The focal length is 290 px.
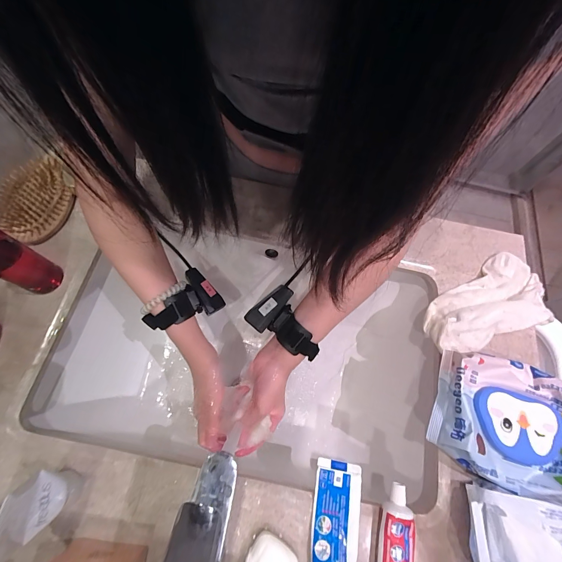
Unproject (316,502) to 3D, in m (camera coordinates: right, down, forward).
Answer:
(0.040, 0.250, 0.331)

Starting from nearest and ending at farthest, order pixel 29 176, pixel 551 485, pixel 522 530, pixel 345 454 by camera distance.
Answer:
pixel 522 530
pixel 551 485
pixel 29 176
pixel 345 454

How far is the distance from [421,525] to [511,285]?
345mm

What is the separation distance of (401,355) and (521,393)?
0.162 meters

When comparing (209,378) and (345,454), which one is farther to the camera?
(345,454)

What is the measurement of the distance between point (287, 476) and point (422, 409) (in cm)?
23.8

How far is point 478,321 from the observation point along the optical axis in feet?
1.300

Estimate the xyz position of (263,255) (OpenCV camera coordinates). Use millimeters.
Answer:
(-32, -45, 520)

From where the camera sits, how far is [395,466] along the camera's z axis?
430mm

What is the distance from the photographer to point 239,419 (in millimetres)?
375

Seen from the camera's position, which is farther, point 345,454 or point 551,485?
point 345,454

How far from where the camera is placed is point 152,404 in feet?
1.668

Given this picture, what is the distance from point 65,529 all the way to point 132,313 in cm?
29.1

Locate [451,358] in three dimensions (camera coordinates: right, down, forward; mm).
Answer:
(212, 96, 363)

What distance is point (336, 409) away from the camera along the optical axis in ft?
1.713

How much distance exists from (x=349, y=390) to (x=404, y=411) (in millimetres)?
102

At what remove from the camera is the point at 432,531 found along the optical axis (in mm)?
330

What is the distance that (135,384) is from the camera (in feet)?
1.653

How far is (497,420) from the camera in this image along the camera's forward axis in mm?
335

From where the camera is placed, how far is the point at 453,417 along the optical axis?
0.334m

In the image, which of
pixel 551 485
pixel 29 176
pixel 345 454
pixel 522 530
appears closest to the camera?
pixel 522 530

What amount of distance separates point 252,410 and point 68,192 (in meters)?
0.413
